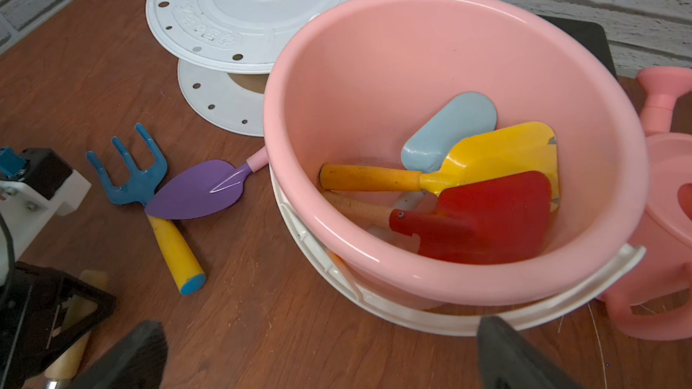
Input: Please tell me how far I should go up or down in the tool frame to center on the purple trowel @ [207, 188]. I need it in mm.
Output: 111mm down
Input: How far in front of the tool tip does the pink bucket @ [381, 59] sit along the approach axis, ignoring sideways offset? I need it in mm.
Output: 230mm
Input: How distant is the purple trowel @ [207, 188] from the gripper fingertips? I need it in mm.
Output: 303mm
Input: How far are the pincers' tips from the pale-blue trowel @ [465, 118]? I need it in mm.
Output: 250mm
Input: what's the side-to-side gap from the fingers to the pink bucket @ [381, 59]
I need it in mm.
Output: 50mm right
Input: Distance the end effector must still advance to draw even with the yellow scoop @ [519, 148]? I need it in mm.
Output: 155mm
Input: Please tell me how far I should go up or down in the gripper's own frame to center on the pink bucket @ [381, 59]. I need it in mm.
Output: 28mm up
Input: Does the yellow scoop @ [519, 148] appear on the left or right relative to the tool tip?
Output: right
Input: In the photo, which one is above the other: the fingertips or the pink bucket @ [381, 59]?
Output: the pink bucket @ [381, 59]
